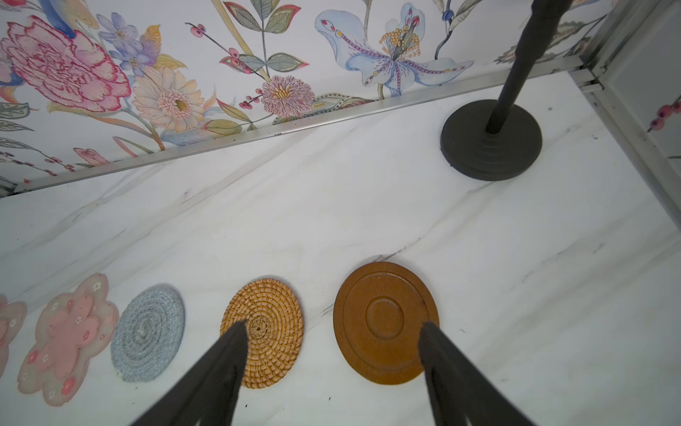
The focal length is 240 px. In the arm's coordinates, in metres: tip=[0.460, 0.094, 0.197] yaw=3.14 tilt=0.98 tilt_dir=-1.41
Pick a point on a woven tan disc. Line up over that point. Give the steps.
Woven tan disc: at (263, 305)
Where the gripper would land: (372, 341)
Gap right in the picture ≈ -0.129 m
Gap up in the picture ≈ 0.035 m
Picture right, in the arm's axes = (cos(yaw), sin(yaw)) = (cos(3.14), sin(3.14)) = (-1.000, 0.002)
Picture up, in the arm's axes = (-sin(yaw), cos(yaw)) = (-0.002, -1.000)
Move = gap right × picture right + gap up × picture up = -0.129 × (-1.000, 0.002) + 0.035 × (-0.002, -1.000) = (0.129, -0.035) m
Goal = tip + move = (0.460, 0.094) + (0.129, -0.035) = (0.589, 0.059) m
Length of the move = √(0.129² + (-0.035)²) = 0.134 m
Lined up already (within 0.02 m)? 0.134 ≥ 0.02, so no
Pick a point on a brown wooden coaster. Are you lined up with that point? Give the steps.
Brown wooden coaster: at (384, 306)
Where the gripper would land: (372, 341)
Gap right in the picture ≈ 0.014 m
Gap up in the picture ≈ 0.030 m
Picture right, in the arm's axes = (cos(yaw), sin(yaw)) = (cos(3.14), sin(3.14)) = (-1.000, 0.002)
Picture up, in the arm's axes = (-sin(yaw), cos(yaw)) = (-0.002, -1.000)
Move = gap right × picture right + gap up × picture up = 0.014 × (-1.000, 0.002) + 0.030 × (-0.002, -1.000) = (-0.014, -0.030) m
Goal = tip + move = (0.460, 0.094) + (-0.014, -0.030) = (0.446, 0.064) m
Length of the move = √((-0.014)² + (-0.030)²) = 0.033 m
Lined up (within 0.02 m)? 0.033 ≥ 0.02, so no
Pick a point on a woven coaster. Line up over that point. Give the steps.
Woven coaster: at (147, 336)
Where the gripper would land: (372, 341)
Gap right in the picture ≈ -0.288 m
Gap up in the picture ≈ 0.003 m
Picture right, in the arm's axes = (cos(yaw), sin(yaw)) = (cos(3.14), sin(3.14)) = (-1.000, 0.002)
Picture up, in the arm's axes = (-sin(yaw), cos(yaw)) = (-0.002, -1.000)
Move = gap right × picture right + gap up × picture up = -0.288 × (-1.000, 0.002) + 0.003 × (-0.002, -1.000) = (0.288, -0.004) m
Goal = tip + move = (0.460, 0.094) + (0.288, -0.004) = (0.748, 0.090) m
Length of the move = √(0.288² + (-0.004)²) = 0.288 m
Lined up already (within 0.02 m)? 0.288 ≥ 0.02, so no
